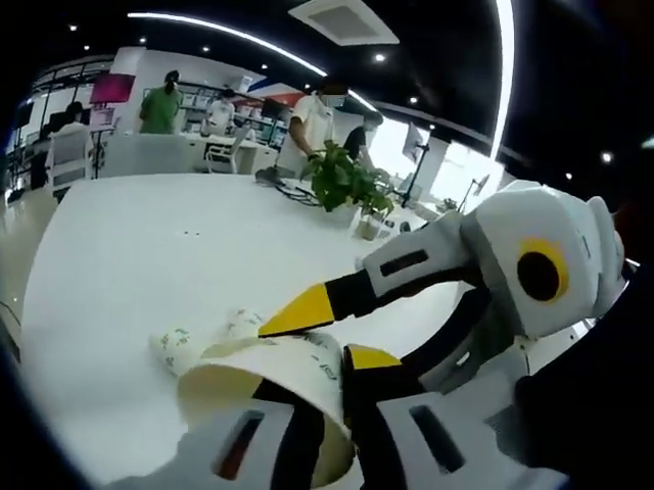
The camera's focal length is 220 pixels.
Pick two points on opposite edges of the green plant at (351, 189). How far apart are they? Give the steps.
True size ≈ 39.0 cm
Endpoints: (308, 163), (388, 212)
Size in pixels = sqrt((388 - 308)^2 + (212 - 163)^2) = 94 px
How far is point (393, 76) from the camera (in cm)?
334.1
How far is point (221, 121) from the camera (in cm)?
263.0
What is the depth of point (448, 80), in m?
2.696
